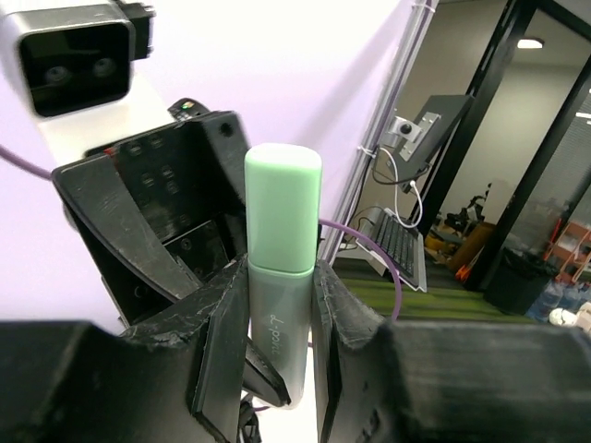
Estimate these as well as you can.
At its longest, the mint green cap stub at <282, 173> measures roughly 4.4 cm.
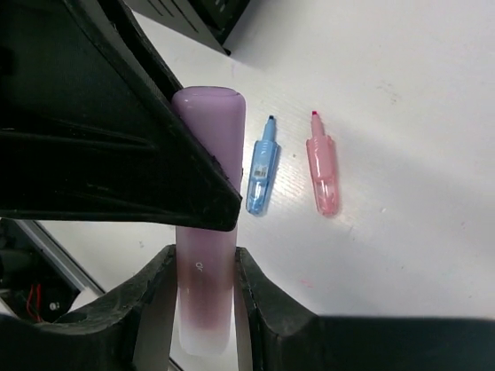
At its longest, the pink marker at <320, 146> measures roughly 11.6 cm.
